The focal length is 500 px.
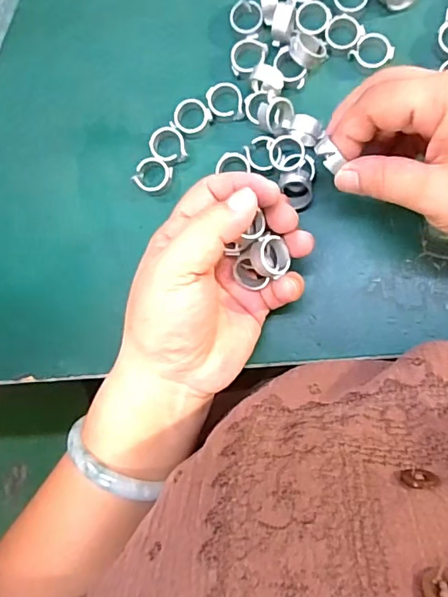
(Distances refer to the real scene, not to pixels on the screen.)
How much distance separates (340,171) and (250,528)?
0.175 metres

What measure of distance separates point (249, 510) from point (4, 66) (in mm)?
321

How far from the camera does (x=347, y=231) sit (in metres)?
0.296

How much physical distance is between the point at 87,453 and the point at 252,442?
99mm

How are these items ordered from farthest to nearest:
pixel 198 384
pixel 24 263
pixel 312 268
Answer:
1. pixel 24 263
2. pixel 312 268
3. pixel 198 384

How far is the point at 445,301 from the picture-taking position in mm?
282

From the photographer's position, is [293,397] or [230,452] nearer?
[230,452]

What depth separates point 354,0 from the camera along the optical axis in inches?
12.06

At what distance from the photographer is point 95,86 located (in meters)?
0.334

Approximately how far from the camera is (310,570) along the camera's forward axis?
0.475 ft

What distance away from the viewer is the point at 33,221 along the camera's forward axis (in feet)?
1.088

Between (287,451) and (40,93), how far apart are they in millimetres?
281

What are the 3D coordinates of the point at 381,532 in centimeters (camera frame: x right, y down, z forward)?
(4.9, 7.3, 15.0)

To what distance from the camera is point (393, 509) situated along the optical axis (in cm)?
15.4

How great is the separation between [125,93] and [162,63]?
3.0 cm

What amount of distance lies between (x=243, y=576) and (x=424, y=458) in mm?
78

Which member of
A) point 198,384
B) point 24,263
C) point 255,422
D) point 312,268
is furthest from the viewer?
point 24,263

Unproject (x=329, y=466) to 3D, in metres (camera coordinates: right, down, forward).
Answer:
(0.038, 0.060, 0.174)

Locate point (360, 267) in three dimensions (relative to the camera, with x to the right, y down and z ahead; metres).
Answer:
(0.082, -0.018, 0.293)

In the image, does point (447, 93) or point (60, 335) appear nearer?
point (447, 93)

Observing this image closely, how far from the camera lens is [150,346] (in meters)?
0.235

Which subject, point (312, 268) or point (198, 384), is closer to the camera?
point (198, 384)

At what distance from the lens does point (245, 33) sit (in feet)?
1.020
